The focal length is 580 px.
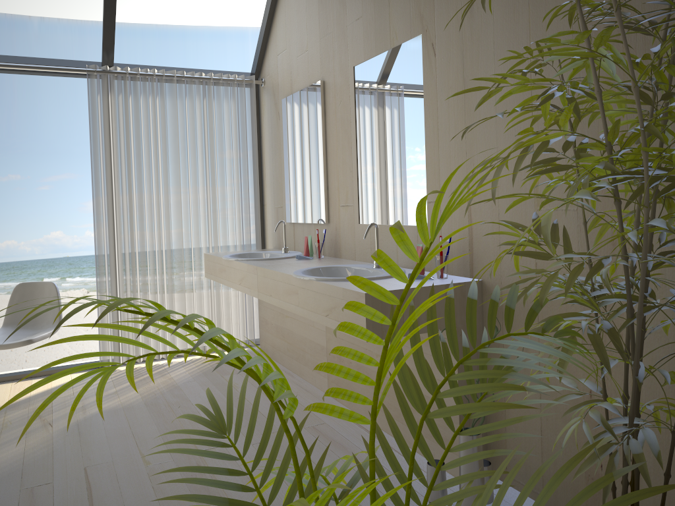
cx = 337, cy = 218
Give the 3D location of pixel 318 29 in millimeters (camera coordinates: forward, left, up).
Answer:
(3575, 115, 1153)

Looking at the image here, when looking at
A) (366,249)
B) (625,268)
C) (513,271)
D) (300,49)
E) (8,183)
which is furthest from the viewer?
(8,183)

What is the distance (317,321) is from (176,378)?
1745 mm

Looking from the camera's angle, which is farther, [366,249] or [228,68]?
[228,68]

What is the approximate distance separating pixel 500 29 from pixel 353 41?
1173mm

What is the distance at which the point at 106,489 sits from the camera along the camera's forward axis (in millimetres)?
2303

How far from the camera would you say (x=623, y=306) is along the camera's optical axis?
3.68ft

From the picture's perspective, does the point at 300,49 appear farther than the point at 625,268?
Yes

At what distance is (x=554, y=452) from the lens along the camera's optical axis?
201 centimetres

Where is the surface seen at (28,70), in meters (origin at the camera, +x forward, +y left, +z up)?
(3.89, 2.06, 0.99)

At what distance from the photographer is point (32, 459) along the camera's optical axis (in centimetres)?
261

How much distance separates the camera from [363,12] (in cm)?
307

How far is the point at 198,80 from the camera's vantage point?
4.28m

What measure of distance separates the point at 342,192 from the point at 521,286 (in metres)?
1.47

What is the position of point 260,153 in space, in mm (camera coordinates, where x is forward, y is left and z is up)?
(4608, 612, 507)

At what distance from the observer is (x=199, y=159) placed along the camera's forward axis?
4.34 metres

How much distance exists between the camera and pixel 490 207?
2249 mm

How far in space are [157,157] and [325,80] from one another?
1.42 meters

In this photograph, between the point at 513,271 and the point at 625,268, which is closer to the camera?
the point at 625,268

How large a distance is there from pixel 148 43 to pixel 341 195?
39.6 ft

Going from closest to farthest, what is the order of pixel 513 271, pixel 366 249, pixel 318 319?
pixel 513 271 → pixel 318 319 → pixel 366 249

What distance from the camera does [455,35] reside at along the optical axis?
240 cm

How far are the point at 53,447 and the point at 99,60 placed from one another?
41.0 ft
